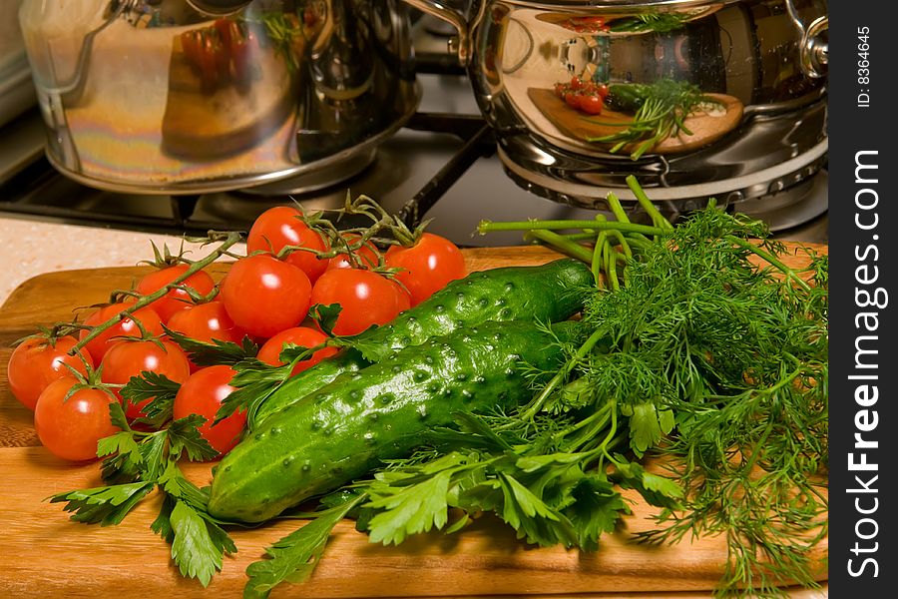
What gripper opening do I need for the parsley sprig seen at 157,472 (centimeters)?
6.5

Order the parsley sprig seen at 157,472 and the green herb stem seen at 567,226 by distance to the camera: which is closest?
parsley sprig

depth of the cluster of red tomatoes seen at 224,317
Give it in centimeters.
52.1

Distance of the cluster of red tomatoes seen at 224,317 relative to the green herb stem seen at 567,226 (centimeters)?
13.8

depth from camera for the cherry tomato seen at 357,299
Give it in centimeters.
51.0

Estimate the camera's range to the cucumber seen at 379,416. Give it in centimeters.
46.5

